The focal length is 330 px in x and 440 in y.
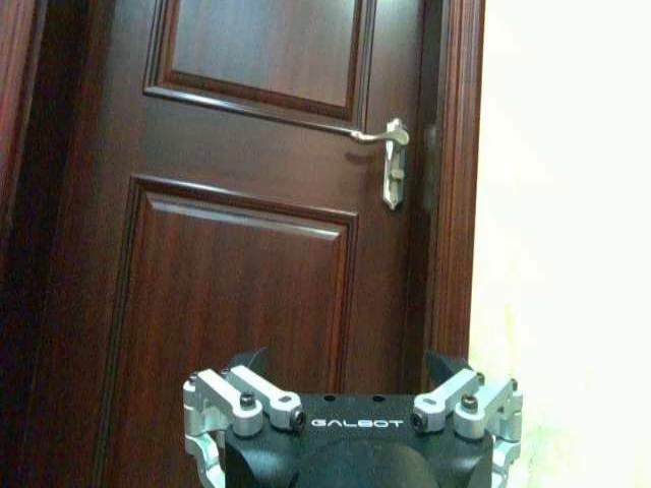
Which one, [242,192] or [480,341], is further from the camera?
[242,192]

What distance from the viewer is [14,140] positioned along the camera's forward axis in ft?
1.625

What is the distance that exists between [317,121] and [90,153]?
0.430m

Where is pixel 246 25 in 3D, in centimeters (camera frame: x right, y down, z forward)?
(-17.0, -34.1, 67.0)

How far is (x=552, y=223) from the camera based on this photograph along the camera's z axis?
2.042ft

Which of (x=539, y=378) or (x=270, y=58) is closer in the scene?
(x=539, y=378)

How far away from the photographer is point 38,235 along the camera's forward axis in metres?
0.544

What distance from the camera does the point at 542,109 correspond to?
63.6 centimetres

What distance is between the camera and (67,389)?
572 millimetres

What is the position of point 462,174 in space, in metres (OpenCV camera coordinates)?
(0.237, -0.099, 0.587)

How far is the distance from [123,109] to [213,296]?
1.038 ft

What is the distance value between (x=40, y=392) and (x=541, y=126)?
0.983 meters

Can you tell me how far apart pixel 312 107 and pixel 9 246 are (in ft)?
1.740

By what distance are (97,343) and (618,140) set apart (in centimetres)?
103.7

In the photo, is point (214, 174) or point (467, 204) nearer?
point (467, 204)

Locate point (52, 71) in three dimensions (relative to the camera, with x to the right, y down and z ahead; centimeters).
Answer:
(-46.3, -22.1, 54.6)

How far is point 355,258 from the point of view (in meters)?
0.667

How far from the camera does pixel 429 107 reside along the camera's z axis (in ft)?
2.167

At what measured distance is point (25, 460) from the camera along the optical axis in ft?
1.813

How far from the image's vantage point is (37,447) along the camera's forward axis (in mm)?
559

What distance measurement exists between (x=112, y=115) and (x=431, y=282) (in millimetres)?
636
